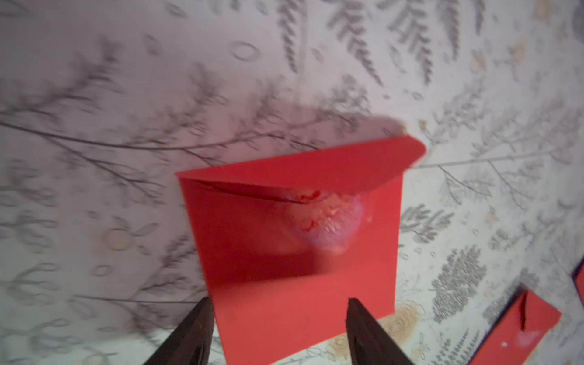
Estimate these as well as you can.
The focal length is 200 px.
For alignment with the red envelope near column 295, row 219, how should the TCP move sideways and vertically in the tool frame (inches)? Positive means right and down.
0.2, -1.3
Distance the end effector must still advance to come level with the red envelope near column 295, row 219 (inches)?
0.6
